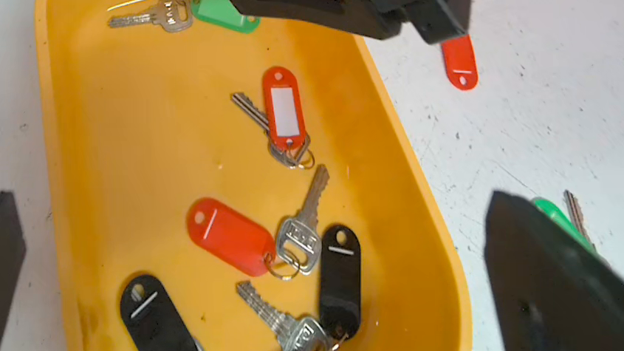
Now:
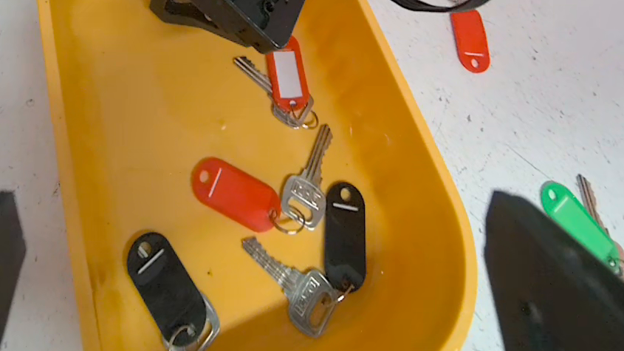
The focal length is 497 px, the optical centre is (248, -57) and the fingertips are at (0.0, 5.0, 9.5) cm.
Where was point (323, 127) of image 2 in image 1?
[320, 167]
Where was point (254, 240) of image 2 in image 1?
[248, 285]
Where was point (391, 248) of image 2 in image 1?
[386, 295]
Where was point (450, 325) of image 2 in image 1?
out of view
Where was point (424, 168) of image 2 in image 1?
[415, 206]
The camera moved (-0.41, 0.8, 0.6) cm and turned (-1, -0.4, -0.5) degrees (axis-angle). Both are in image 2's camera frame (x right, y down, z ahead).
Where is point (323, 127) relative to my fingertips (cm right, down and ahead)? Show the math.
Match in image 1: (320, 167)
Lens distortion: small, but non-square pixels can throw off triangulation
Depth by eye ≈ 29.2 cm
Right of the camera ≈ 4.4 cm
Down from the camera ≈ 10.1 cm
Offset = (right, down, depth) - fingertips = (4.4, 10.1, 29.2) - (0.0, 5.0, 9.5) = (4.4, 5.1, 19.7) cm
If I closed now, would that point be between the fingertips? no
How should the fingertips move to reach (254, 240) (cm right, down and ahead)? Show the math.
Match in image 1: (248, 285)
Lens distortion: small, but non-square pixels can throw off triangulation
Depth by eye ≈ 25.6 cm
Right of the camera ≈ 0.3 cm
Down from the camera ≈ 14.3 cm
Offset = (right, down, depth) - fingertips = (0.3, 14.3, 25.6) - (0.0, 5.0, 9.5) = (0.3, 9.3, 16.1) cm
If I closed now, would that point be between the fingertips? no
